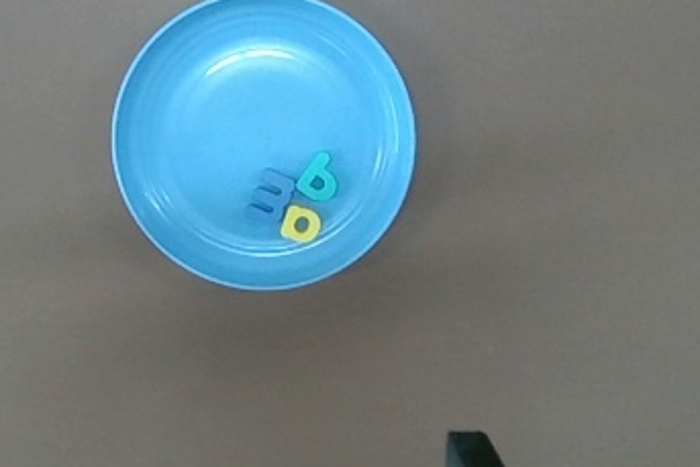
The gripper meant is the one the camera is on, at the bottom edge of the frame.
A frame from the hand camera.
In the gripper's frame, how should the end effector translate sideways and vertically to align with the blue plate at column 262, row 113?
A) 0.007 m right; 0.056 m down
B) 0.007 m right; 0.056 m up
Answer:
B
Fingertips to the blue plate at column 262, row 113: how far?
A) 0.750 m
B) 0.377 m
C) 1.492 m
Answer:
B
